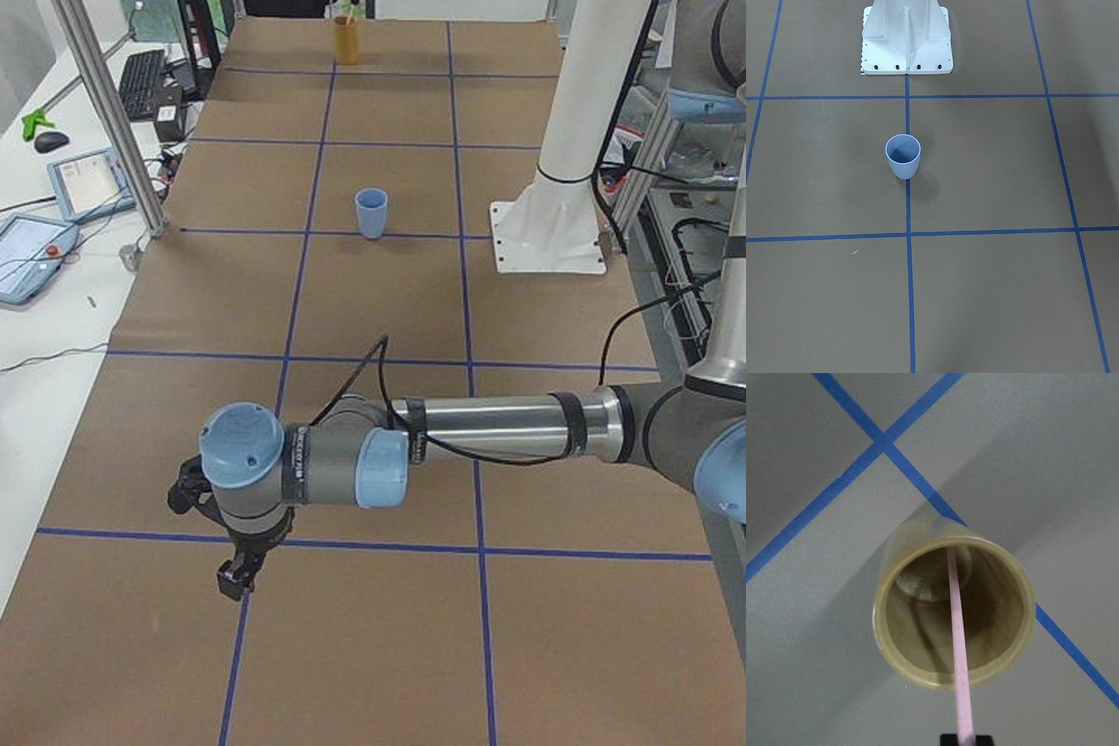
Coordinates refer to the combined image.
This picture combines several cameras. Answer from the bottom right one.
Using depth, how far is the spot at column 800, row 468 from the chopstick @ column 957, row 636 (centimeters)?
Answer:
That's roughly 18.5 cm.
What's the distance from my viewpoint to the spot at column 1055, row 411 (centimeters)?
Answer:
About 28.9 cm from the camera.
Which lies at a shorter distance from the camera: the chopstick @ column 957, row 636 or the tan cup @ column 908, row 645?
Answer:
The chopstick is in front.
